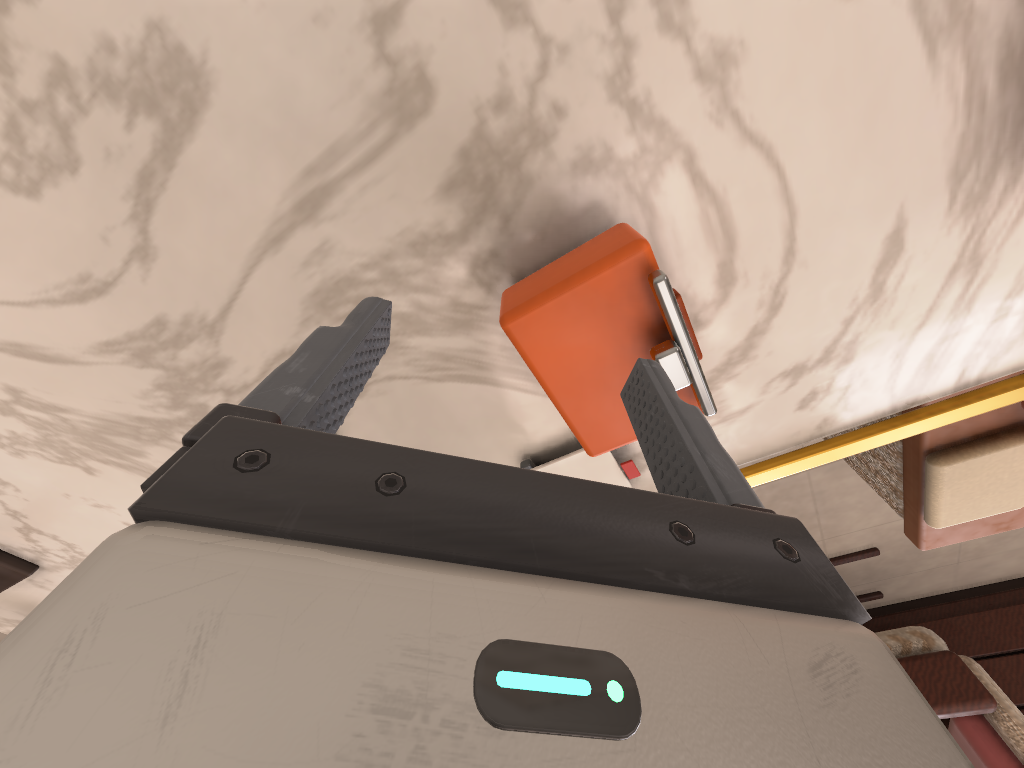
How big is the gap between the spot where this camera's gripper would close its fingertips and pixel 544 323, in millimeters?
61

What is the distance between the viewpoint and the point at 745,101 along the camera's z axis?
20.9 cm

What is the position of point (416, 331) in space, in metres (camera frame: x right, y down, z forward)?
(-0.076, -0.042, 0.294)

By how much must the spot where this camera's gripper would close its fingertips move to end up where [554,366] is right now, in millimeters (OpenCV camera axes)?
(25, 3, 71)

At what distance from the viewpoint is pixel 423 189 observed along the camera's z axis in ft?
0.78

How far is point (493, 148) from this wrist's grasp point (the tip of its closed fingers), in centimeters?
14.8

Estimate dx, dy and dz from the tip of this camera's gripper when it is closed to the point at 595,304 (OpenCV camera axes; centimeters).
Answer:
(4.4, -3.0, 4.8)

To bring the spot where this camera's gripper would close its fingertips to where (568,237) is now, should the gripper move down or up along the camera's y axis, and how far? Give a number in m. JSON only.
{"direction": "up", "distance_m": 0.087}

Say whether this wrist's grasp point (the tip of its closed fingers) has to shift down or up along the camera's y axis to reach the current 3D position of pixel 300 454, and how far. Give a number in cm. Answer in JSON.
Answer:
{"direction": "down", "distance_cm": 2.5}

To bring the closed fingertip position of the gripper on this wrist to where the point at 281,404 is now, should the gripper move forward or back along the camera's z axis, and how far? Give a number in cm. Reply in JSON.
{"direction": "back", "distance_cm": 6.9}

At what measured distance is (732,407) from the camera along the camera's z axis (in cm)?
33.3

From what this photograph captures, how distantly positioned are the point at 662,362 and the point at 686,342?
0.057 ft

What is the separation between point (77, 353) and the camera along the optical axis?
1.015ft

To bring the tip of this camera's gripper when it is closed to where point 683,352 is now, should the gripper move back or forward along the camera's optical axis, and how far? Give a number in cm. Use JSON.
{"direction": "forward", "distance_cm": 4.6}

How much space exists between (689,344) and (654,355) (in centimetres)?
2.0

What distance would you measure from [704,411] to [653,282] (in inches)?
3.63

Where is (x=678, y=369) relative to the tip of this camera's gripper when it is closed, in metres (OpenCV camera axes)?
(0.087, 0.006, 0.043)

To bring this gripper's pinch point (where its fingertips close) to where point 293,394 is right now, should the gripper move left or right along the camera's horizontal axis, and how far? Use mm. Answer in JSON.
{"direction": "left", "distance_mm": 52}

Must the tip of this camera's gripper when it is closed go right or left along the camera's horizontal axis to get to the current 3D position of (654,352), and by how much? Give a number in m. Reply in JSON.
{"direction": "right", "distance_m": 0.074}

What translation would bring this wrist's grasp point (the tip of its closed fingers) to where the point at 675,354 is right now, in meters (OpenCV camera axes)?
(0.083, -0.001, 0.037)
